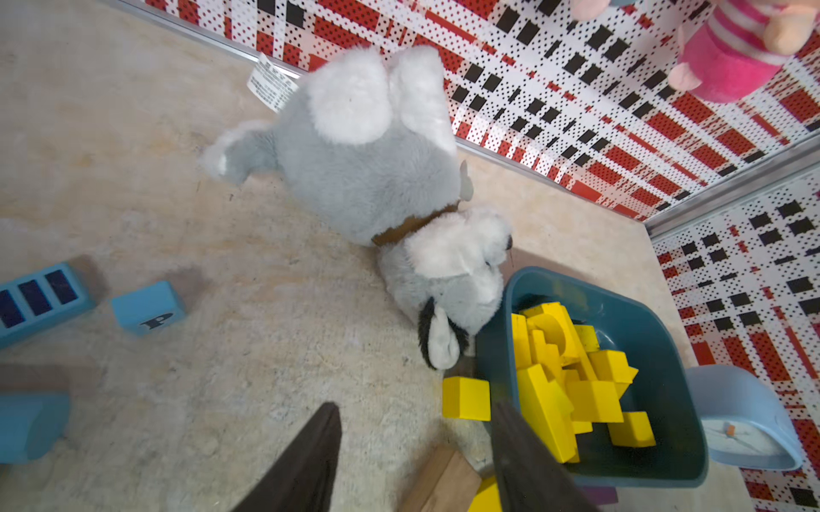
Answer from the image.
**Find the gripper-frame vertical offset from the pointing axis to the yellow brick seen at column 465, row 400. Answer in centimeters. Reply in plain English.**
In gripper coordinates, the vertical correction needed to align with the yellow brick seen at column 465, row 400 is 12.0 centimeters down.

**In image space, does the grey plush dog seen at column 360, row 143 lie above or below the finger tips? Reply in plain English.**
The grey plush dog seen at column 360, row 143 appears above the finger tips in the picture.

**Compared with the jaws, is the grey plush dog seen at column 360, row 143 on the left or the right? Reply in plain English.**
To center on the grey plush dog seen at column 360, row 143, the arm must translate left.

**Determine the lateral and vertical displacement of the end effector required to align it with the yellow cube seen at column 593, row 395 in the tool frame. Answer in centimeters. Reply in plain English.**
The in-plane displacement from the gripper axis to the yellow cube seen at column 593, row 395 amounts to 15.2 centimeters to the right and 12.3 centimeters down.

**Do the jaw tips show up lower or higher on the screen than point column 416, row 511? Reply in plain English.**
The jaw tips are higher in the photo.

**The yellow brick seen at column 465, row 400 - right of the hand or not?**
Yes

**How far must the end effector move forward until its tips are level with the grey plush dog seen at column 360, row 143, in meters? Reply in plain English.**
Measured along the approach axis, the fingertips are short of the grey plush dog seen at column 360, row 143 by 0.156 meters.

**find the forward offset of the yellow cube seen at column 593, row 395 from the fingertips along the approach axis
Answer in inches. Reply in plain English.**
Only counting the approach direction, the yellow cube seen at column 593, row 395 is forward of the fingertip plane by 4.1 inches.

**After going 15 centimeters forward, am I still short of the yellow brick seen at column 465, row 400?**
No

